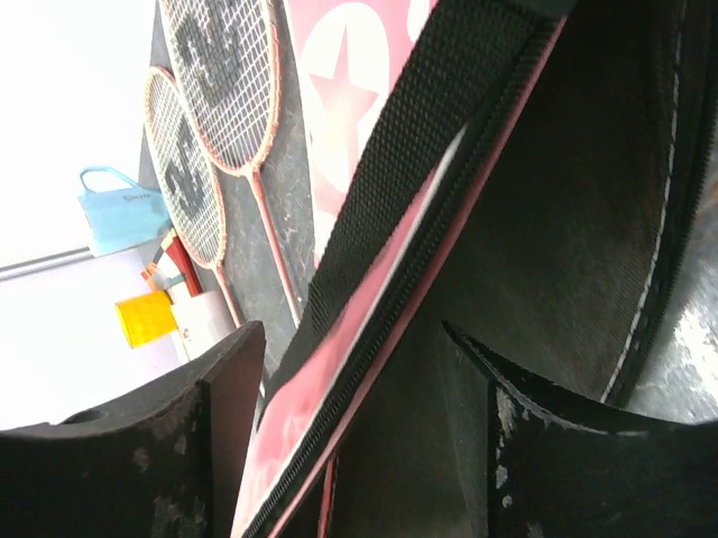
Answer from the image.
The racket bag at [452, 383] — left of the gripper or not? no
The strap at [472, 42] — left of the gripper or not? no
